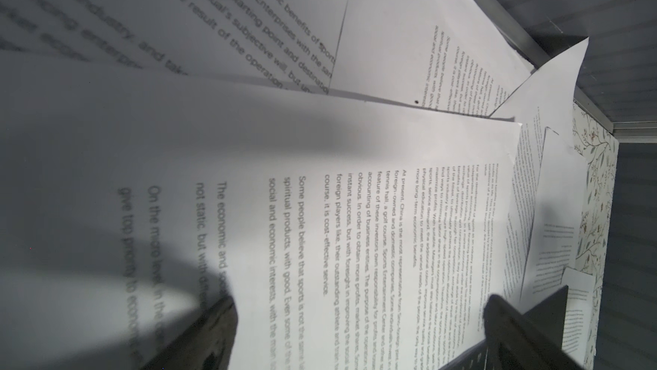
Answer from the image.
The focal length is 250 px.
The sheet at column 564, row 169 is located 0.363m from the end effector's fingertips.
In the end effector frame, the vertical misalignment between the approach axis and the paper at column 424, row 52 is 0.077m up.
Relative to the jaws, the side-to-side position of the paper at column 424, row 52 is 0.041m right.
The estimated depth of the paper at column 424, row 52 from the camera is 0.151m.
